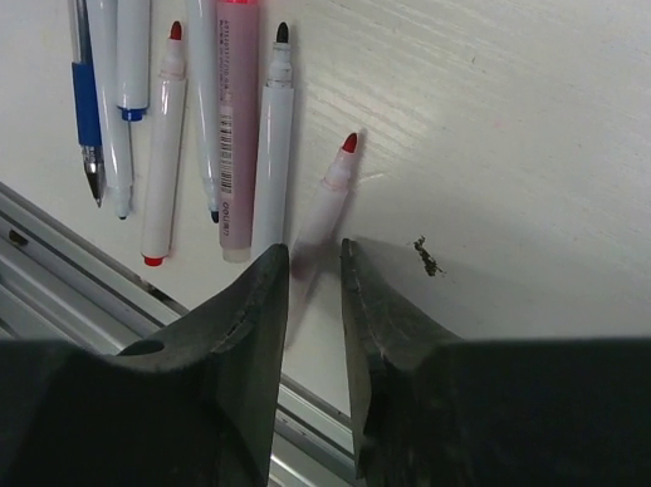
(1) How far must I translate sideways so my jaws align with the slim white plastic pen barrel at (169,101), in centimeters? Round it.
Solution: 5cm to the left.
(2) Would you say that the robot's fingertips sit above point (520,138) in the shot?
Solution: No.
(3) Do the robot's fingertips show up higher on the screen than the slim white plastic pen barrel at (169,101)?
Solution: No.
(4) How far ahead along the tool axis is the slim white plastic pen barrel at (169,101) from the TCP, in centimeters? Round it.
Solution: 4cm.
